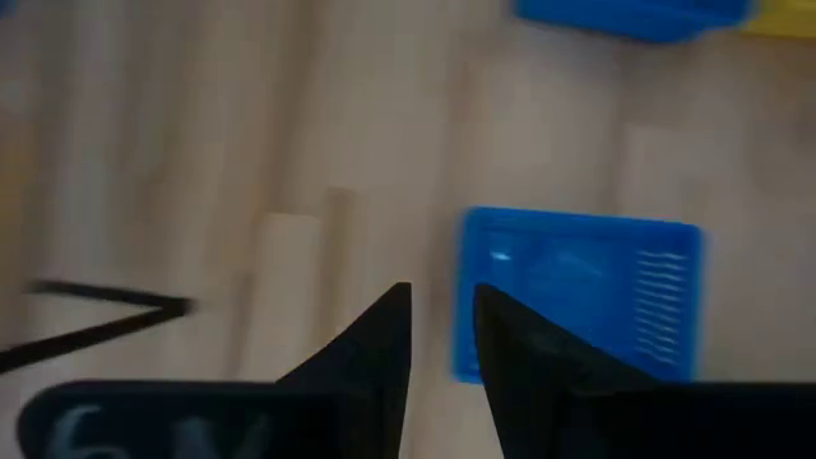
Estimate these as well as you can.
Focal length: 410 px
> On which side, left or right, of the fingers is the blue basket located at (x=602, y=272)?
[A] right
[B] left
[A]
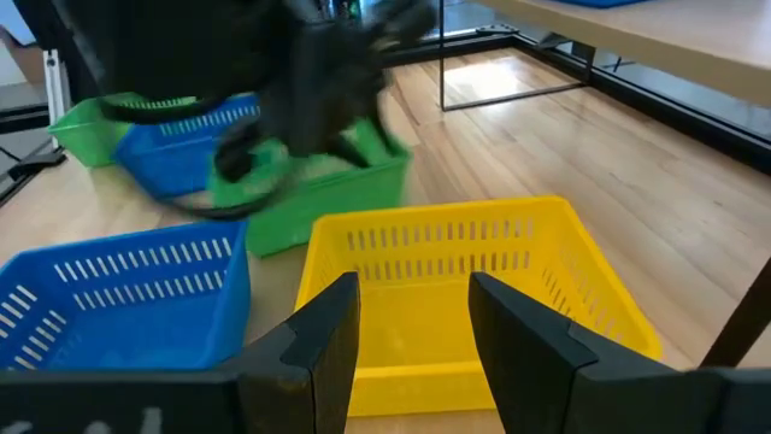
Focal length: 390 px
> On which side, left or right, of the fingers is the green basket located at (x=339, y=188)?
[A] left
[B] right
[A]
